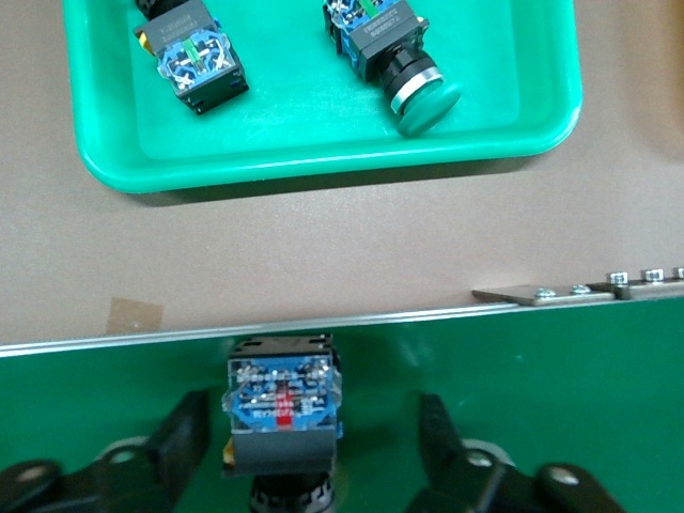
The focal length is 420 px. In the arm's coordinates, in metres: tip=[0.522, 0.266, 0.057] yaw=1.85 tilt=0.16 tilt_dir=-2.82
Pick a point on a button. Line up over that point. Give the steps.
Button: pixel (283, 412)
Where the gripper would land: (317, 408)
Offset right in the image ≈ -0.008 m
Offset up in the image ≈ 0.012 m
Image right, in the arm's axes = (cos(yaw), sin(yaw)) = (cos(1.85), sin(1.85)) = (-0.276, 0.961)
Image up, in the arm's axes = (-sin(yaw), cos(yaw)) = (-0.961, -0.276)
Move = offset right · image right + offset up · image up = -0.008 · (-0.276, 0.961) + 0.012 · (-0.961, -0.276) = (-0.009, -0.011) m
Goal = tip + move = (0.522, 0.266) + (-0.009, -0.011) = (0.513, 0.255) m
Distance to move = √((-0.009)² + (-0.011)²) = 0.014 m
Lined up before moving (within 0.02 m)? 0.014 < 0.02, so yes
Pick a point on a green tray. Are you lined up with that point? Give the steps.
Green tray: pixel (321, 161)
Where the gripper would land: (317, 408)
Offset right in the image ≈ 0.000 m
Offset up in the image ≈ 0.109 m
Image right, in the arm's axes = (cos(yaw), sin(yaw)) = (cos(1.85), sin(1.85)) = (-0.276, 0.961)
Image up, in the arm's axes = (-sin(yaw), cos(yaw)) = (-0.961, -0.276)
Move = offset right · image right + offset up · image up = 0.000 · (-0.276, 0.961) + 0.109 · (-0.961, -0.276) = (-0.105, -0.030) m
Goal = tip + move = (0.522, 0.266) + (-0.105, -0.030) = (0.417, 0.236) m
Distance to move = √((-0.105)² + (-0.030)²) = 0.109 m
Lined up (within 0.02 m)? 0.109 ≥ 0.02, so no
